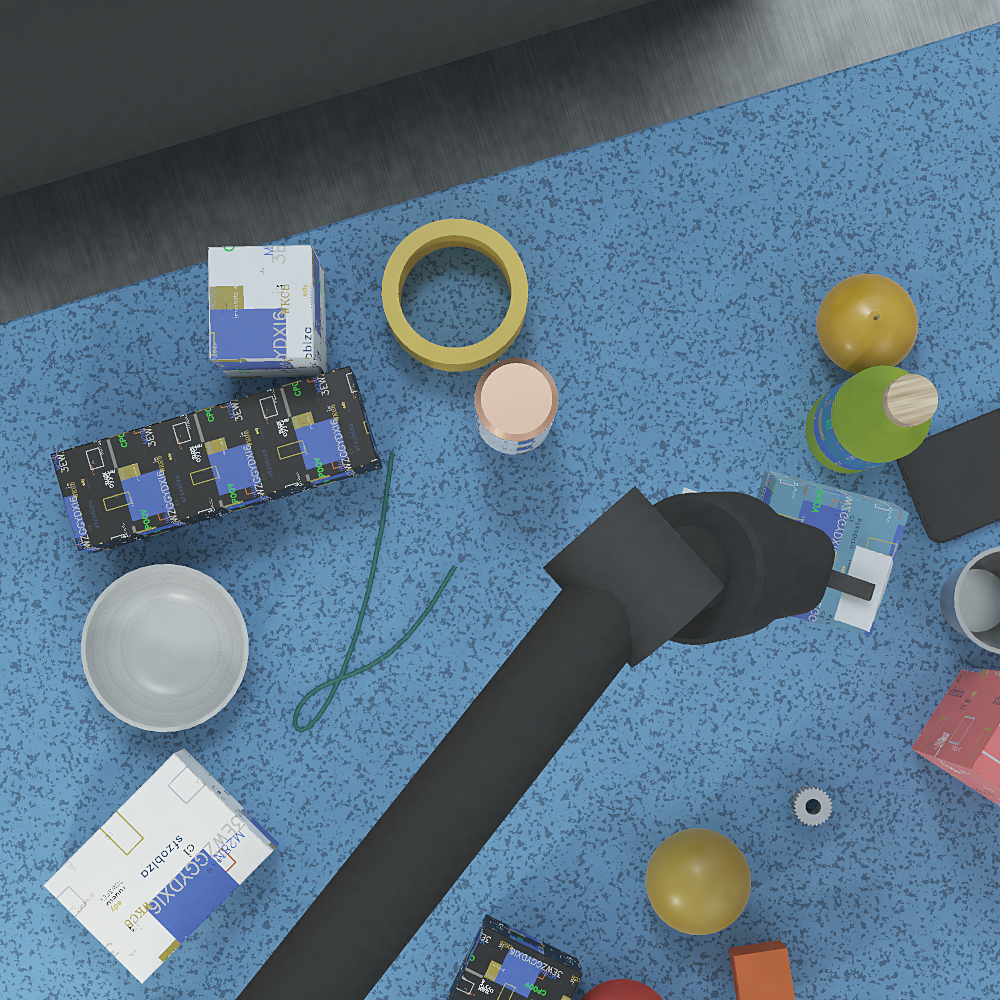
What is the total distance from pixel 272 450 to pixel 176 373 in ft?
0.380

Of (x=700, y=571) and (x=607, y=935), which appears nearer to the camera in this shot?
(x=700, y=571)

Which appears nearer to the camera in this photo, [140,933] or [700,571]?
[700,571]

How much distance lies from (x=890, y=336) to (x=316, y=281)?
15.03 inches

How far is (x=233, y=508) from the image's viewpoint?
150.1 centimetres

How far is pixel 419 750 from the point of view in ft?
5.016

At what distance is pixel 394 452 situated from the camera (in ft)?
5.047

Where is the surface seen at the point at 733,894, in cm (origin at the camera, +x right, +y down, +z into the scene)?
(15.3, 25.8, 146.3)

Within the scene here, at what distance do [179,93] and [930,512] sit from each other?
88.3cm

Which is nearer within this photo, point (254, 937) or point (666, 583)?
point (666, 583)

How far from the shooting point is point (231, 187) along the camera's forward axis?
2.247 meters

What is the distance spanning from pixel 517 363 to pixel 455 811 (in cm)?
52.0

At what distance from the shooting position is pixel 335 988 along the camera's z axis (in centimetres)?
91.6

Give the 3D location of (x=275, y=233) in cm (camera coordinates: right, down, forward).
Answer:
(-22.6, -26.8, 224.6)

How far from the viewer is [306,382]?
1.471 m

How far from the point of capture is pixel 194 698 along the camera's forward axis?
1519 millimetres

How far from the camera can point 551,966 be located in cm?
146.3

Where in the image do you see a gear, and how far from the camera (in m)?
(819, 810), 1.513 m
